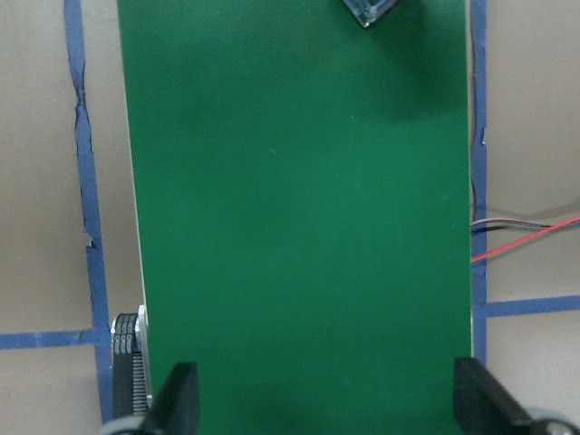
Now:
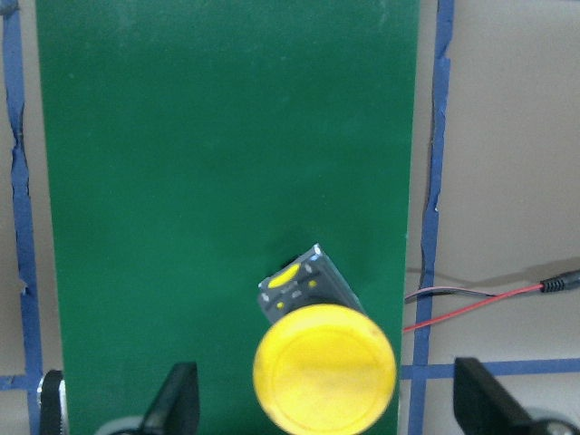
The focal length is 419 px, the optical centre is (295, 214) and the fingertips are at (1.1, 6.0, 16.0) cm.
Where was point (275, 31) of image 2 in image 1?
out of view
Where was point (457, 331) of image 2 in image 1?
[514, 265]
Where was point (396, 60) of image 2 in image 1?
out of view
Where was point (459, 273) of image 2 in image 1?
[511, 206]
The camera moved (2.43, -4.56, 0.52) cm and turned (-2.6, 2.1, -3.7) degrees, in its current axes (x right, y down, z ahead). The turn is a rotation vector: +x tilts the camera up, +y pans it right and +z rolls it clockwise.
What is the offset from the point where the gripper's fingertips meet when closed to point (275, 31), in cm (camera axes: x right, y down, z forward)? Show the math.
Same point in image 1: out of view, so can't triangulate
Estimated depth ≈ 16.6 cm
Right of the camera = (x - centre x) × depth / focal length = (275 - 295) × 16.6 / 419 = -0.8 cm
Down from the camera = (y - centre y) × depth / focal length = (31 - 214) × 16.6 / 419 = -7.3 cm
From the fingertips = (right, down, depth) - fingertips = (-0.8, -7.3, 16.6) - (1.1, 6.0, 16.0) = (-1.9, -13.3, 0.6) cm
Between the fingers? no
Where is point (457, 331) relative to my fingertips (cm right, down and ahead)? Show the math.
Same point in image 1: (514, 265)
Lens distortion: small
Corrected for the turn = (514, 265) rotated by (2.6, -2.1, 3.7) degrees = (491, 258)
Shift in y = 258 - 331 = -73 px
Pixels from centre = 258 - 214 = 44 px
Depth = (focal length × move down - pixels from centre × move ahead) / shift = (419 × (-4.56) - 44 × 0.52) / (-73) = (-1910.64 - 22.88) / (-73) = -1933.52 / (-73) = 26.5 cm
Right of the camera = (x - centre x) × depth / focal length = (457 - 295) × 26.5 / 419 = 10.2 cm
Down from the camera = (y - centre y) × depth / focal length = (331 - 214) × 26.5 / 419 = 7.4 cm
From the fingertips = (right, down, depth) - fingertips = (10.2, 7.4, 26.5) - (1.1, 6.0, 16.0) = (9.1, 1.4, 10.5) cm
Between the fingers? no
